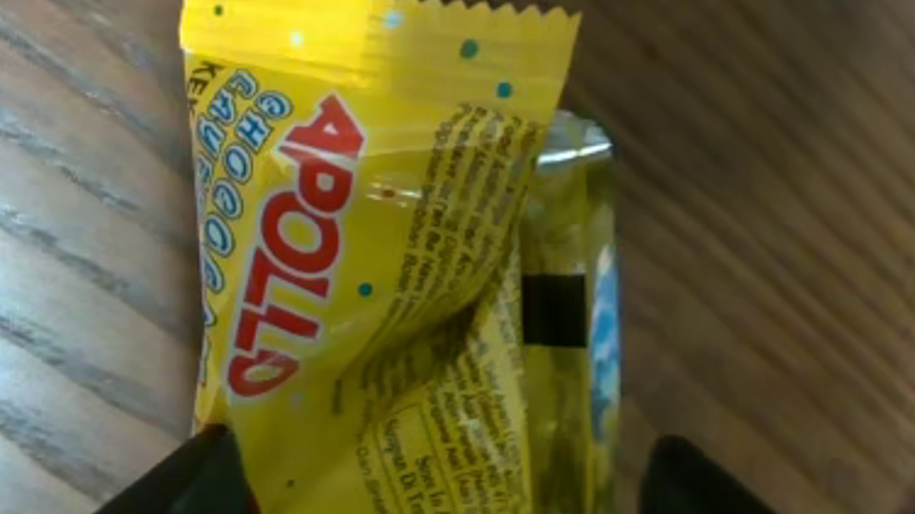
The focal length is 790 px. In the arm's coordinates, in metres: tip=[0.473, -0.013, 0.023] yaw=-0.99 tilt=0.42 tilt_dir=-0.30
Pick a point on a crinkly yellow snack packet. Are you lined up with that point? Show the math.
Crinkly yellow snack packet: at (373, 96)
Spot straight below the gripper: (428, 476)
Error right in the image ≈ -0.007 m
Error up in the image ≈ 0.046 m
Image right, in the arm's axes = (cos(yaw), sin(yaw)) = (cos(-0.99), sin(-0.99)) = (0.549, -0.836)
Image up, in the arm's axes = (-sin(yaw), cos(yaw)) = (0.836, 0.549)
Move = error right · image right + error up · image up = -0.007 · (0.549, -0.836) + 0.046 · (0.836, 0.549) = (0.035, 0.031) m
New position = tip + move = (0.473, -0.013) + (0.035, 0.031) = (0.508, 0.018) m
Distance to move = √(0.035² + 0.031²) = 0.047 m
Lined up (within 0.02 m)? 0.047 ≥ 0.02, so no
